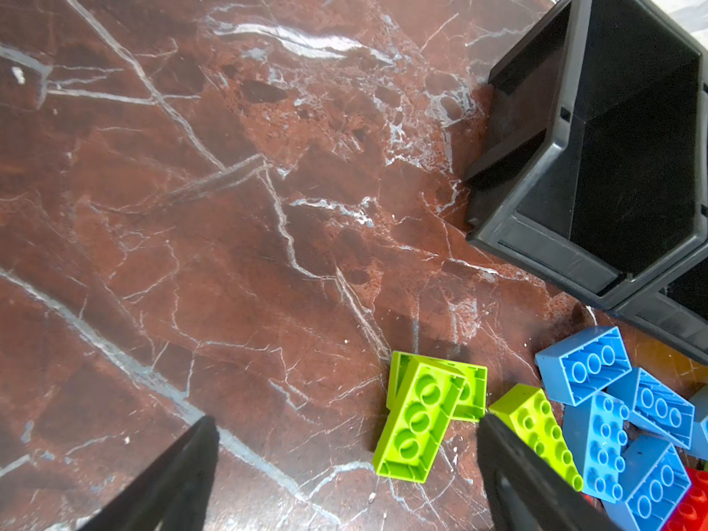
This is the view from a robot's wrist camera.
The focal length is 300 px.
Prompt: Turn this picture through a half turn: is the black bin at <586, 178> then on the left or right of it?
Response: left

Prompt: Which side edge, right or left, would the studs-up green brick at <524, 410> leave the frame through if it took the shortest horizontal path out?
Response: right

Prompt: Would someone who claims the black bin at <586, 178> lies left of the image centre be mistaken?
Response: yes

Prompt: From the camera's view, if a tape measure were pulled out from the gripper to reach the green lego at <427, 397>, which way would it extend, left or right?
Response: right

